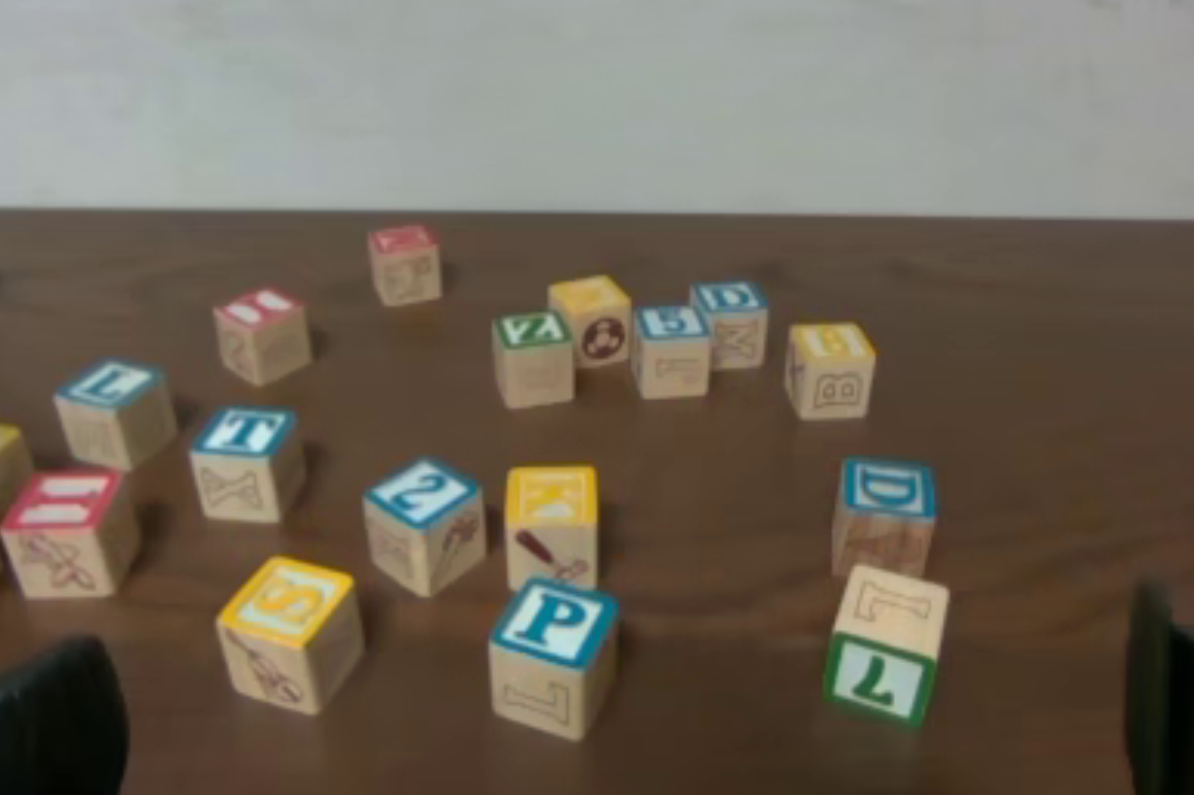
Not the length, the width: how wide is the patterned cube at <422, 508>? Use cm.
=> Somewhere near 4.3 cm.
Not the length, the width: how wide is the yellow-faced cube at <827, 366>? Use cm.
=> Somewhere near 3.6 cm.
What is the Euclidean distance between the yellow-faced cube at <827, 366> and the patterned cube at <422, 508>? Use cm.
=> Somewhere around 18.5 cm.
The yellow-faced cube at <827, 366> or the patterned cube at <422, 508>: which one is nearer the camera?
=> The patterned cube, it seems.
